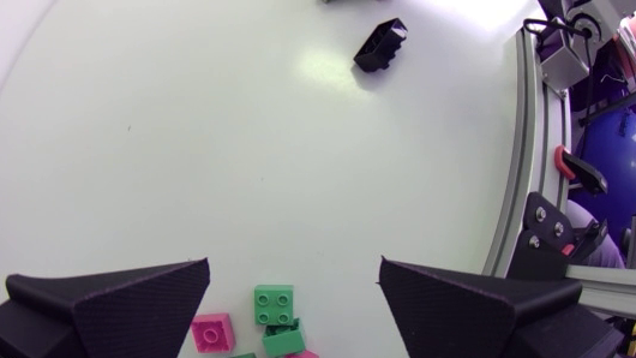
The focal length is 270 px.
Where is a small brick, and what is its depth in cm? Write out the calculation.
Pixel: (273, 304)
Opposite edges: (253, 305), (292, 305)
Apparent size = 292 - 253 = 39 px
Physical size ~ 3.1 cm
Distance = focal length * physical size / apparent size = 270 * 3.1 / 39 = 21.5 cm
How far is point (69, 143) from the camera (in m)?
0.255
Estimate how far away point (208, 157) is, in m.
0.243
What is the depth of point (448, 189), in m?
0.232
